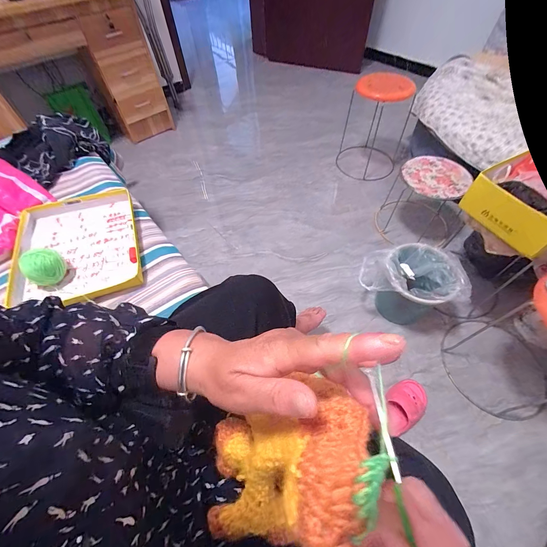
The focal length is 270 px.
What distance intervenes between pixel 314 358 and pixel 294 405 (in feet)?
0.09

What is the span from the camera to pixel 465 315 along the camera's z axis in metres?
1.14

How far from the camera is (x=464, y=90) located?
1.73m

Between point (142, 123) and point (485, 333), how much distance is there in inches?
101.12

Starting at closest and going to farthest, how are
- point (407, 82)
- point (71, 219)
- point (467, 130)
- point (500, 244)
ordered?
point (71, 219) < point (500, 244) < point (467, 130) < point (407, 82)

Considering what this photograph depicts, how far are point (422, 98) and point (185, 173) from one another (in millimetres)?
1683

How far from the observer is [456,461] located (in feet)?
2.79

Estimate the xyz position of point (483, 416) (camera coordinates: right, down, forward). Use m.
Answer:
(0.733, 0.499, 0.929)

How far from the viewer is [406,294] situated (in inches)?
35.44

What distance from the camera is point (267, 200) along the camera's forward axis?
62.49 inches

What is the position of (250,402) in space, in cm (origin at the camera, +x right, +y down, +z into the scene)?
(-1.5, 8.2, 17.0)

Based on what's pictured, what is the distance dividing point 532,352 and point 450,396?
47.3cm

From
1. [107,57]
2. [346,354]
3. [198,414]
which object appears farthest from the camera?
[107,57]

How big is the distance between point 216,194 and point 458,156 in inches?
54.39

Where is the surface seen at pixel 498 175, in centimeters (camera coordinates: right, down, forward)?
(71.7, -31.3, 84.9)

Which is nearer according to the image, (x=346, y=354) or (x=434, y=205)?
(x=346, y=354)

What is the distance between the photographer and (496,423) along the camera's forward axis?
922 millimetres

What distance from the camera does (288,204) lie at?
1.56 meters

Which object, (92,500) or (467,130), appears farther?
(467,130)

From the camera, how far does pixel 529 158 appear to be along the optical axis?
2.916ft

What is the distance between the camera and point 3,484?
13.8 cm

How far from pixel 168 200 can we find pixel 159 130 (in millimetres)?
955

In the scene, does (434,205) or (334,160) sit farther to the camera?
(334,160)
